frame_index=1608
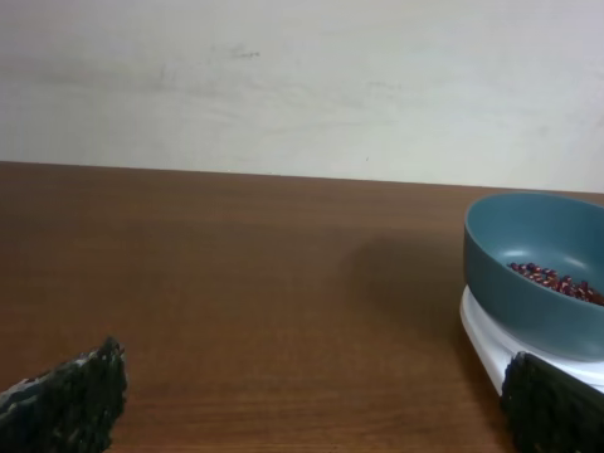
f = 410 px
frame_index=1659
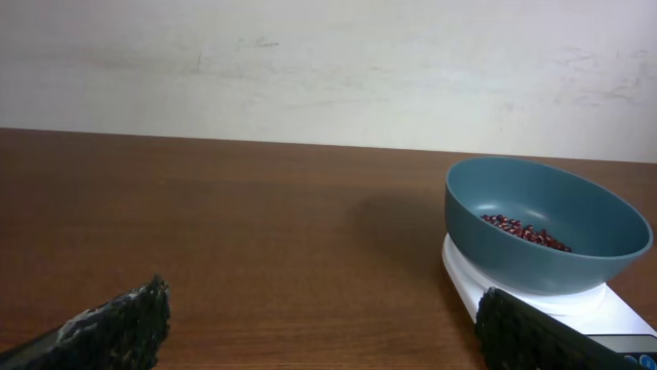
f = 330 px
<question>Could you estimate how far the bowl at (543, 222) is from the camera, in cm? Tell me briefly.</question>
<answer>Maybe 37.1 cm.</answer>
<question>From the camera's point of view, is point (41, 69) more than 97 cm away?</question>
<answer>no</answer>
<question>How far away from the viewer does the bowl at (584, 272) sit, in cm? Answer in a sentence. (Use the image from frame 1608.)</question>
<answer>I'd estimate 35.8 cm.</answer>
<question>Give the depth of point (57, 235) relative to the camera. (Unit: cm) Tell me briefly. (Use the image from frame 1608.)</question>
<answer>Roughly 44.9 cm from the viewpoint.</answer>
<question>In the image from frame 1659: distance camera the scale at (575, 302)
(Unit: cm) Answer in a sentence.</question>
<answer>Its depth is about 28.8 cm.</answer>
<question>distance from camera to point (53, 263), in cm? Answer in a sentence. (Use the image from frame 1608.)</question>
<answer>The camera is 40.7 cm from point (53, 263).</answer>
